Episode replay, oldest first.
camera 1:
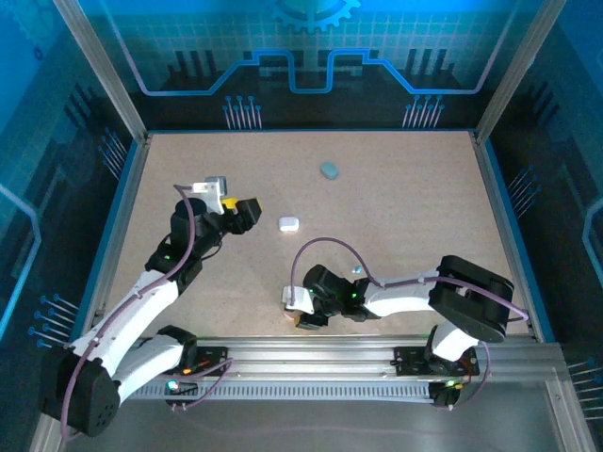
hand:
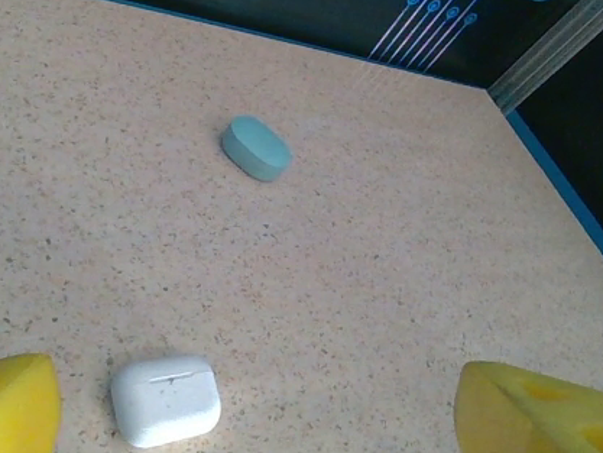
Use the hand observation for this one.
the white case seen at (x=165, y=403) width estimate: 0.058 metres.
